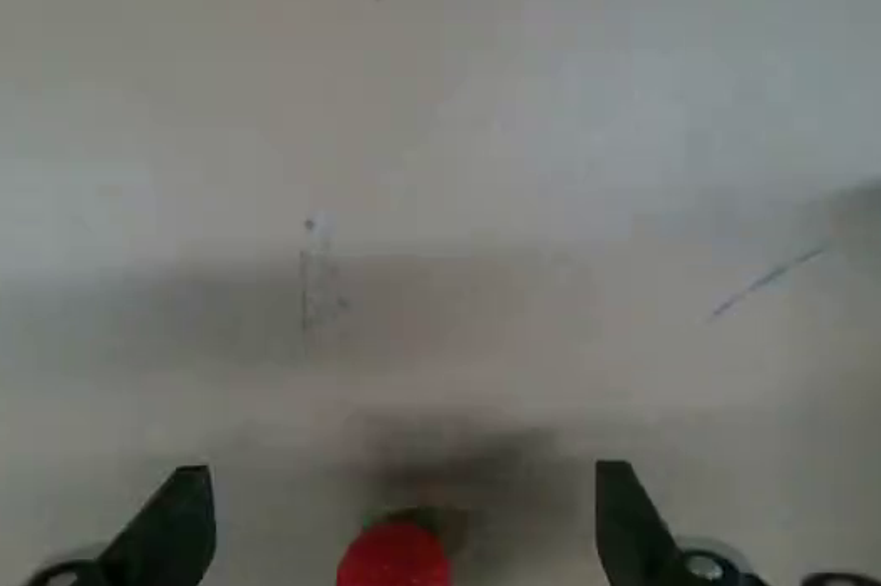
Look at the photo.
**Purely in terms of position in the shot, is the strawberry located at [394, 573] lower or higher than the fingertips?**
lower

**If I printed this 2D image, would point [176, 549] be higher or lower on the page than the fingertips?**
lower

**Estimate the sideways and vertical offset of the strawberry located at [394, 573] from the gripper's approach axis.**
left by 0.5 cm, then down by 3.2 cm

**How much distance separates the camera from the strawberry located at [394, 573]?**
~16.6 cm

